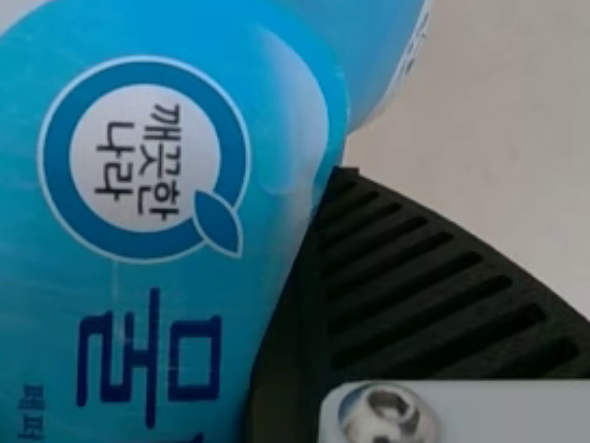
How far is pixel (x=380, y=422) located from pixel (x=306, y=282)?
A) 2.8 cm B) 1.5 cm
A)
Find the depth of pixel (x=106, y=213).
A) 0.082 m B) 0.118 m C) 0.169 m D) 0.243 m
A)
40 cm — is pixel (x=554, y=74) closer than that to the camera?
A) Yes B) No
A)
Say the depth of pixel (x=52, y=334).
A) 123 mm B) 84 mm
B)
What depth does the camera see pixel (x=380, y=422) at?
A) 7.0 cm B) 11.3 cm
A)
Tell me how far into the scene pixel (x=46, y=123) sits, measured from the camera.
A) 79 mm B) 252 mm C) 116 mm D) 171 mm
A)
